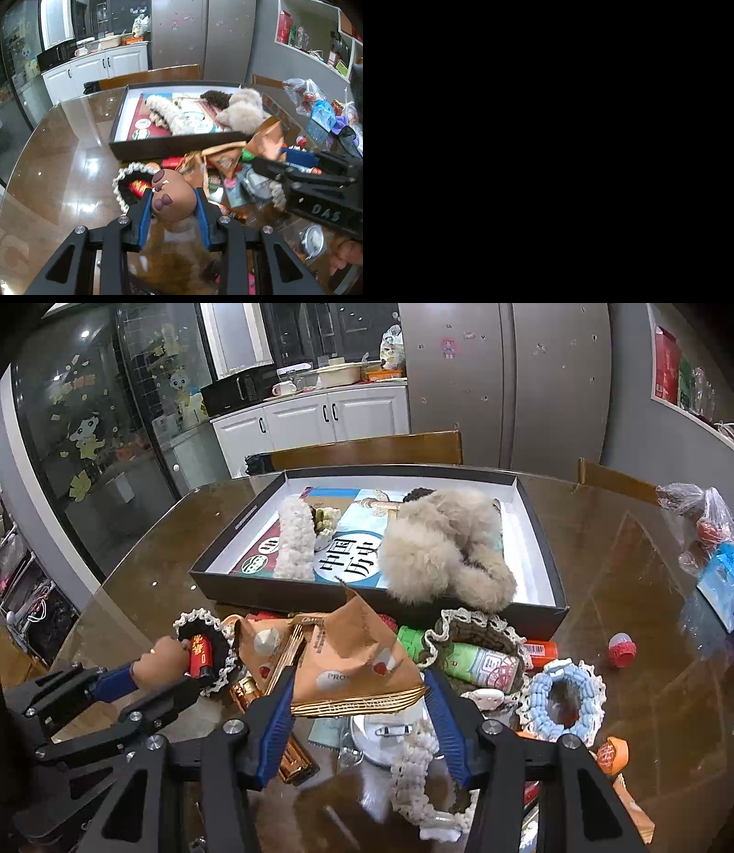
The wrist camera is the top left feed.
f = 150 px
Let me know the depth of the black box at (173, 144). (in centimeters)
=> Somewhere near 20 cm.
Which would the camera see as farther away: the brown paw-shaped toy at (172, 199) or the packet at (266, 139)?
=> The farther one is the packet.
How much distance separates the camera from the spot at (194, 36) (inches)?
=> Somewhere near 37 in.
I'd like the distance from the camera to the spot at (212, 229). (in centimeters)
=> It's 7 cm away.
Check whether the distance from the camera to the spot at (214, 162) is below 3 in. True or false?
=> False.
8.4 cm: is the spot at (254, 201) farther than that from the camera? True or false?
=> True.
